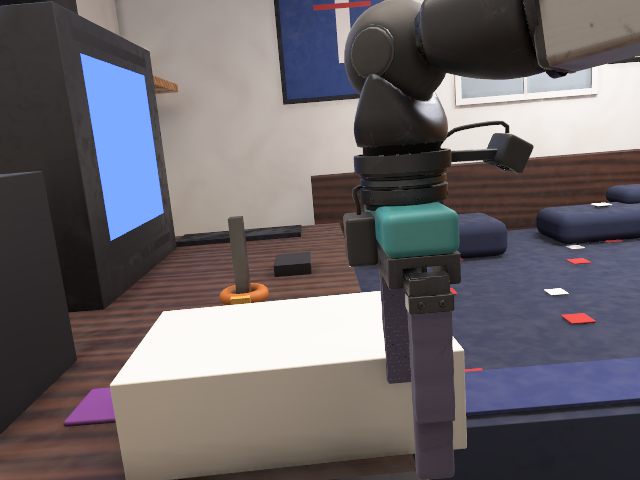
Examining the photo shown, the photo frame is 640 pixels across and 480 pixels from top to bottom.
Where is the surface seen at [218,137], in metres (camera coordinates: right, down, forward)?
(-0.590, -0.596, 3.070)

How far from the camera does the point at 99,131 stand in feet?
3.88

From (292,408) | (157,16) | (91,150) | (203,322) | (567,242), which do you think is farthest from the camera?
(157,16)

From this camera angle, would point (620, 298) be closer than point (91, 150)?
No

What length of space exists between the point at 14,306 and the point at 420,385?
23.55 inches

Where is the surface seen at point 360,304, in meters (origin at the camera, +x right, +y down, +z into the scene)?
(0.053, 0.084, 0.686)

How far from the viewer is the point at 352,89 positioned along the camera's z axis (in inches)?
118.79

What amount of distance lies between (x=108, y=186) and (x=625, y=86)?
3006 millimetres

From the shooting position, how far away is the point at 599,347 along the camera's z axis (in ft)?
4.42

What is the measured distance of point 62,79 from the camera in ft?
3.40

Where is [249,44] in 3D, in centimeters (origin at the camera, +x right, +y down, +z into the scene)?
(-39.7, -110.1, 297.2)

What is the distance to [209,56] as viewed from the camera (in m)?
2.98

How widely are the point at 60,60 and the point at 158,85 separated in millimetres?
1501

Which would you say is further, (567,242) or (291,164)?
(291,164)

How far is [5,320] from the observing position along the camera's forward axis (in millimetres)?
680

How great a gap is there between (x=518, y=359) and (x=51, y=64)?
4.063 ft

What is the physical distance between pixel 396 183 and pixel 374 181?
0.02m

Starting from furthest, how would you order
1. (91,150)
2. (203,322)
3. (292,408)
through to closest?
(91,150), (203,322), (292,408)

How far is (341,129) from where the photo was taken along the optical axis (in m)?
3.07

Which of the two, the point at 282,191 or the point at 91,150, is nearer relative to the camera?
the point at 91,150

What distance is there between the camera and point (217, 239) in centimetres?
175.5

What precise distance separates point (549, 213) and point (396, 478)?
2.35 meters

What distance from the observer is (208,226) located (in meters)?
3.17
